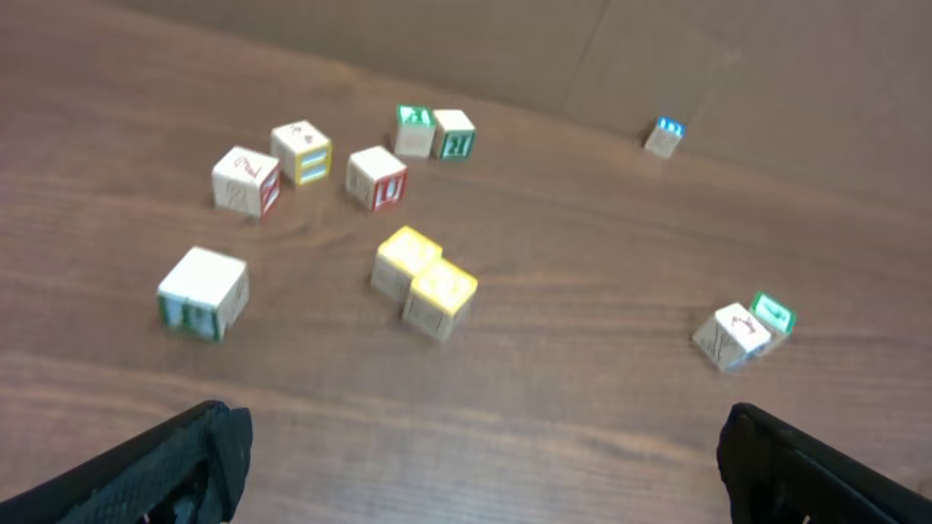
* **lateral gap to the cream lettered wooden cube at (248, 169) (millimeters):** left 137
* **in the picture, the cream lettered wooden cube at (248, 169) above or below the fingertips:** above
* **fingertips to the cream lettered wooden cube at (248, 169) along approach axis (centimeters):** 22
